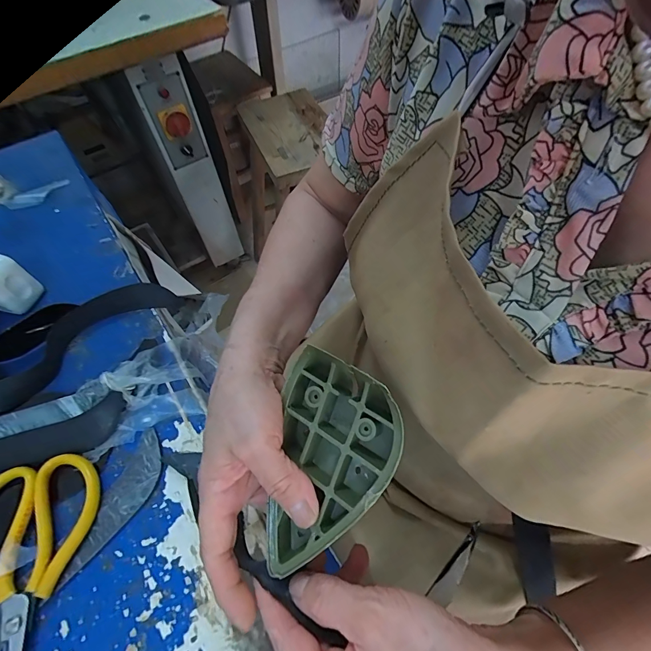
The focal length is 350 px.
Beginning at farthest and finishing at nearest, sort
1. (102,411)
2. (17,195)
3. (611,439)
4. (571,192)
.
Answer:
(17,195) → (102,411) → (571,192) → (611,439)

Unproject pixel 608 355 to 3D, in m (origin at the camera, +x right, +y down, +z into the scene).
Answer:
(0.125, 0.013, 0.156)

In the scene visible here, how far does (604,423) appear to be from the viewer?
0.13 m

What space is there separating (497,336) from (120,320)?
396mm

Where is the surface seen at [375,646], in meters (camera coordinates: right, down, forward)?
(0.024, 0.153, 0.169)

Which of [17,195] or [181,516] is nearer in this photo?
[181,516]

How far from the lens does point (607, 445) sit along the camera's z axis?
0.13 meters

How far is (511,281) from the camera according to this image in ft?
0.58

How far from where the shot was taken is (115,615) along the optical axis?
259 millimetres

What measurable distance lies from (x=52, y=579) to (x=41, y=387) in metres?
0.17

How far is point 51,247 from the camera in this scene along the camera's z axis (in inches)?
17.49

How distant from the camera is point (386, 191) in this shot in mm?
214

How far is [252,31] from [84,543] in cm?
153.4

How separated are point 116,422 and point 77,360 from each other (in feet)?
0.30

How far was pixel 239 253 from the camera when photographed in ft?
4.17

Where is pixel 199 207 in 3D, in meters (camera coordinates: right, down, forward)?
(-0.363, -0.338, 1.016)

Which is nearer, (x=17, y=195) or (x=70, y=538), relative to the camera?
(x=70, y=538)

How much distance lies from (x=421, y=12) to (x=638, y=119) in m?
0.13

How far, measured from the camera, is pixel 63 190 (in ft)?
1.67

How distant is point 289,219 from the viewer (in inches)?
13.06

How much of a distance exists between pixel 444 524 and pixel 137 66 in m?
0.94

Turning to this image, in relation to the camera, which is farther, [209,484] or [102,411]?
[102,411]

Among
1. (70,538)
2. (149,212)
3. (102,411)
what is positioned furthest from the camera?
(149,212)
